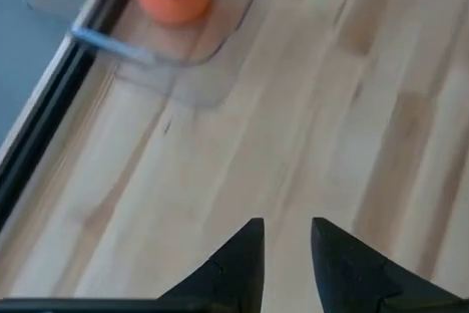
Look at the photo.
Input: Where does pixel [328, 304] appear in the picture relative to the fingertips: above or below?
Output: Pixel [328, 304] appears below the fingertips in the picture.
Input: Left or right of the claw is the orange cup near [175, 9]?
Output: That's left.
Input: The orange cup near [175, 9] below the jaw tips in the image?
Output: No.
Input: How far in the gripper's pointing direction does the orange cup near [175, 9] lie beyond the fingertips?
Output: Around 11.0 inches to go.
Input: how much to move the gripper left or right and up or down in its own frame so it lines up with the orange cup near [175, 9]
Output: Go 4.0 inches left and 4.1 inches up.
